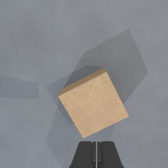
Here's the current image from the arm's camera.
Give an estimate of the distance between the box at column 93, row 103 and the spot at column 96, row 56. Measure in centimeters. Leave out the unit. 7.1
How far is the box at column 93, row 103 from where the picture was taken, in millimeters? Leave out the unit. 195
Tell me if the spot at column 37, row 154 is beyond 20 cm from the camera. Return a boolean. true
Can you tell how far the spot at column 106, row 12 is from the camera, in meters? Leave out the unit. 0.208
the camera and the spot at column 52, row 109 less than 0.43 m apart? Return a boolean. true
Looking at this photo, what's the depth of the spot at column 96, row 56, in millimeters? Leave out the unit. 222
